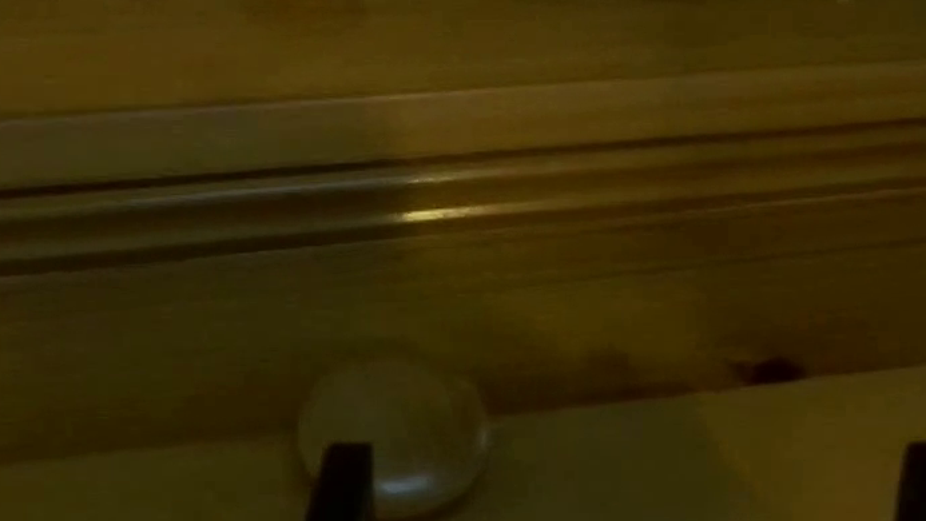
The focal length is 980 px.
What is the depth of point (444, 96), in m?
0.324
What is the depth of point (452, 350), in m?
0.265
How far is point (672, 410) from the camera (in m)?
0.253
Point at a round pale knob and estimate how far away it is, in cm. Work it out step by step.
Pixel: (400, 429)
Opposite edges: (315, 385), (476, 483)
Apparent size = √((476 − 315)² + (483 − 385)²) = 188 px
Real size ≈ 4.6 cm
Distance = focal length × real size / apparent size = 980 × 4.6 / 188 = 24.0 cm
